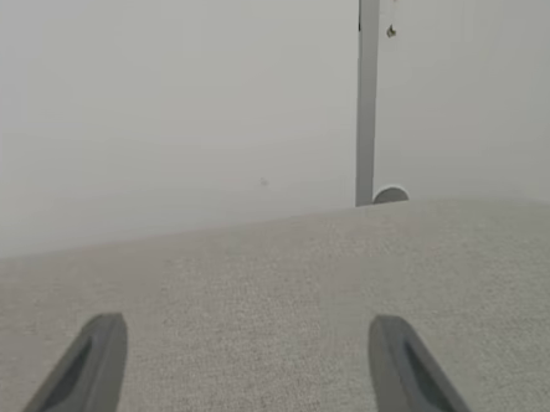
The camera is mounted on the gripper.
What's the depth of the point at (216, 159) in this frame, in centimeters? That's 61.2 centimeters.
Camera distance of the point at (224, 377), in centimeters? 30.9 centimeters, roughly.
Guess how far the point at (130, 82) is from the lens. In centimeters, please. 56.3 centimeters or so.
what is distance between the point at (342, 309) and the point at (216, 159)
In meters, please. Roughly 0.291 meters in a straight line.
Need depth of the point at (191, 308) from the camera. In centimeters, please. About 36.1 centimeters from the camera.
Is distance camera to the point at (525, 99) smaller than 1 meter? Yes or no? yes
